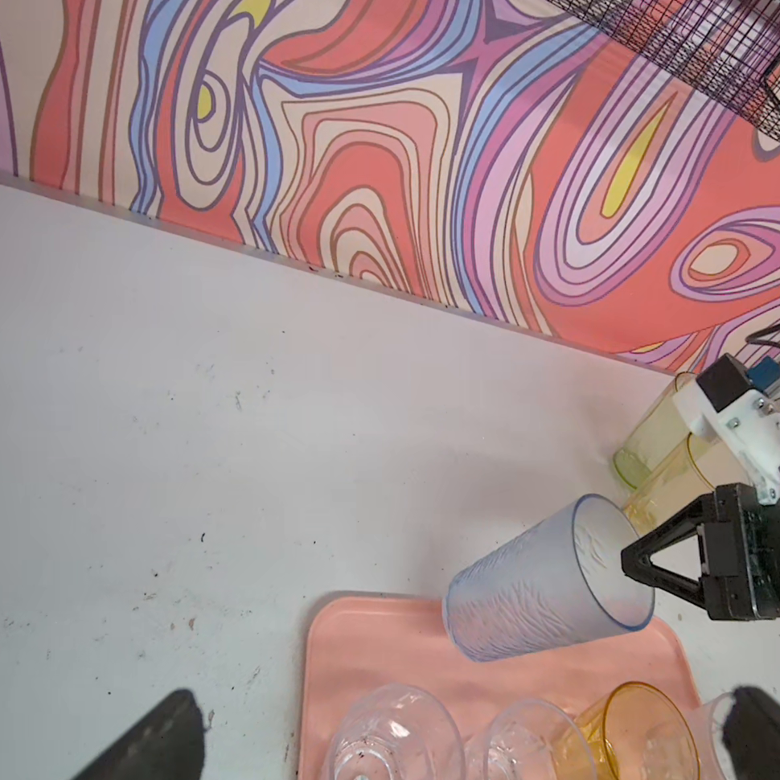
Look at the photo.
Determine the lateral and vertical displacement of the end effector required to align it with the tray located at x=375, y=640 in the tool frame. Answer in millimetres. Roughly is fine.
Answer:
Left by 70 millimeters / down by 264 millimeters
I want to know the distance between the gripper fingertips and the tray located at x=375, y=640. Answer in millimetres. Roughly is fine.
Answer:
About 372 millimeters
